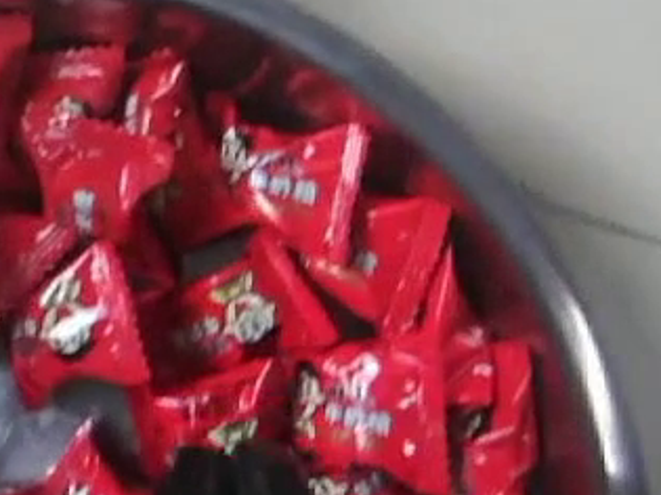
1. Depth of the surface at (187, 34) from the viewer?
0.205m
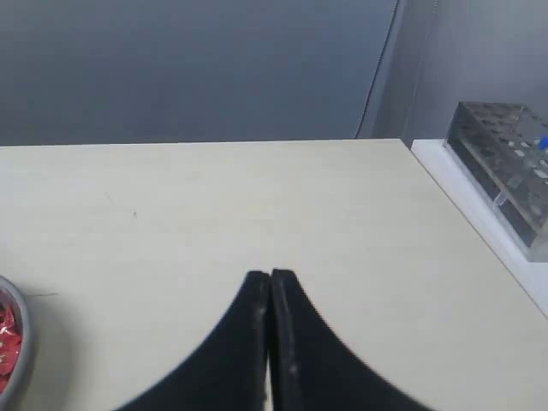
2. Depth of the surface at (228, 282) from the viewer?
0.466m
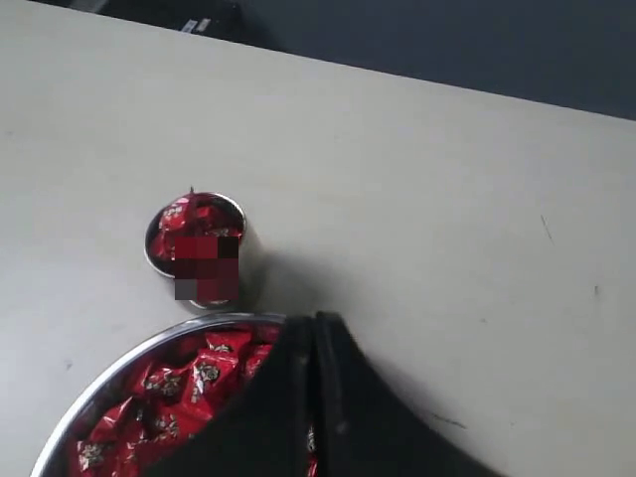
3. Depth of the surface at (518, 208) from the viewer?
0.392m
